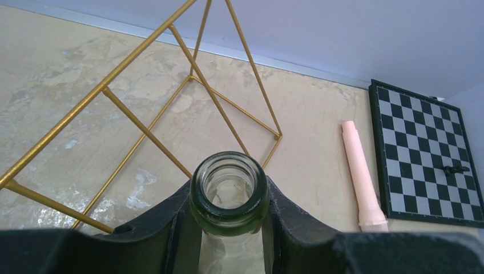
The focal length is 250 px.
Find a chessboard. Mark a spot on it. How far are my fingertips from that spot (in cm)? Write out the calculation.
Where the fingertips would meet: pixel (232, 179), depth ~ 14.8 cm
Chessboard: pixel (427, 176), depth ~ 54.4 cm
Forward = object depth - fingertip depth = 54.4 - 14.8 = 39.6 cm
Right of the fingertips ~ 41.6 cm
Down from the fingertips ~ 6.0 cm
Total distance = sqrt(forward**2 + right**2 + down**2) = sqrt(39.6**2 + 41.6**2 + 6.0**2) = 57.7 cm
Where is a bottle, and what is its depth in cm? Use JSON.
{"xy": [227, 209], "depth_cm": 8.6}
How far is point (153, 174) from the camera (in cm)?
37.2
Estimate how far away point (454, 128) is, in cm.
63.5
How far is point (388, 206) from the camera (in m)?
0.48
